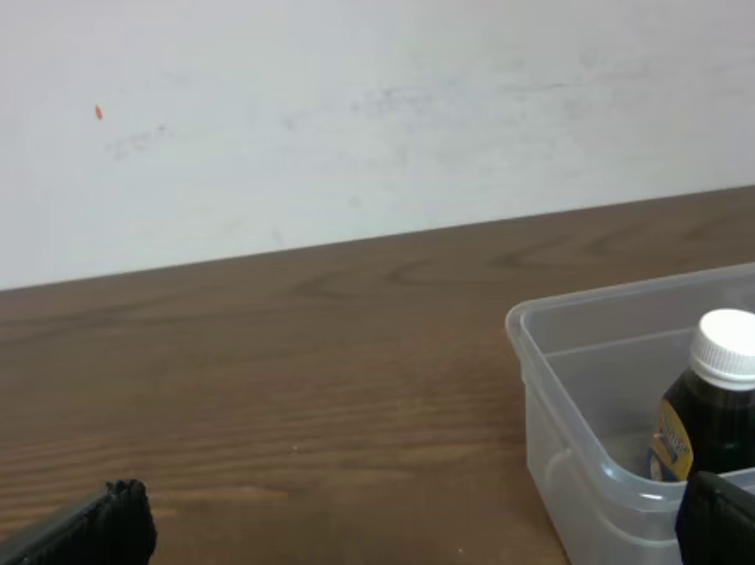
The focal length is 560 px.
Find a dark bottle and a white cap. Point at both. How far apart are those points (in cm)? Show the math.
Dark bottle: pixel (707, 439), depth ~ 22.9 cm
White cap: pixel (733, 348), depth ~ 21.1 cm
Offset across the image ~ 3.9 cm
Depth offset = 22.9 - 21.1 = 1.8 cm
Straight-line distance = sqrt(offset across the image**2 + depth offset**2) = sqrt(3.9**2 + 1.8**2) = 4.3 cm
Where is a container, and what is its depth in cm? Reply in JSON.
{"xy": [600, 339], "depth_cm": 29.8}
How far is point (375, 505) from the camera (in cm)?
30.6
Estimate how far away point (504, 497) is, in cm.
30.2
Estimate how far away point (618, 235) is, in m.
0.57
